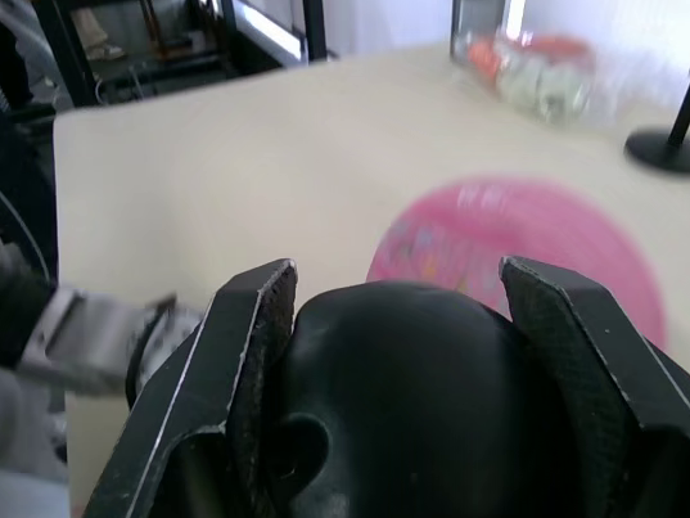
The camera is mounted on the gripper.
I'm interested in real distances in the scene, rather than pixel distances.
Quick check: how far is pixel (513, 320) from pixel (632, 372)?

about 0.03m

Work out how far pixel (382, 410) is from the camera's viewpoint.

about 0.07m

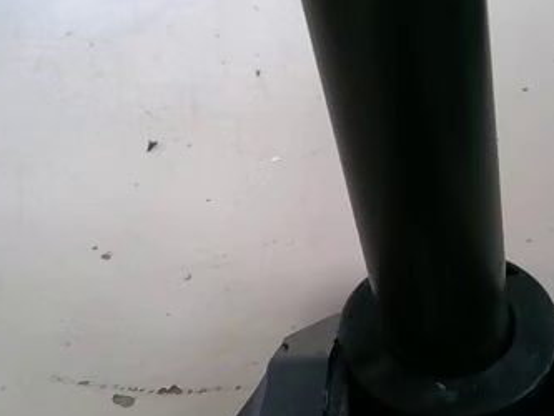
Quick check: how far is pixel (413, 415) from pixel (158, 72)?

about 0.15m

Work out how far pixel (217, 195) is from the camera's viewpoint.

about 0.15m

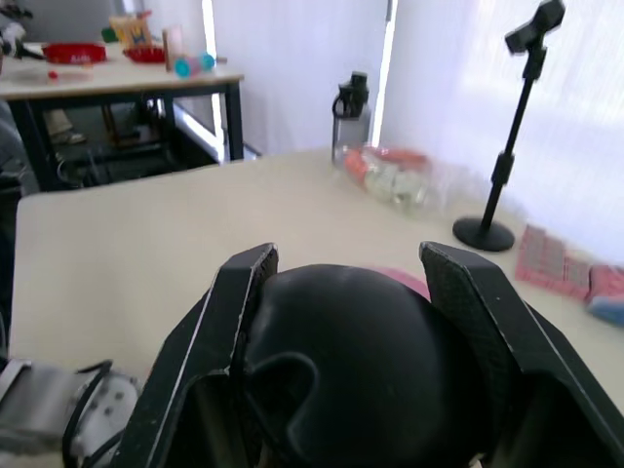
Quick check: how far is pixel (595, 33) from pixel (441, 143)?

about 0.36m

Work out how far pixel (428, 188) is from the camera's viewpoint.

about 0.73m

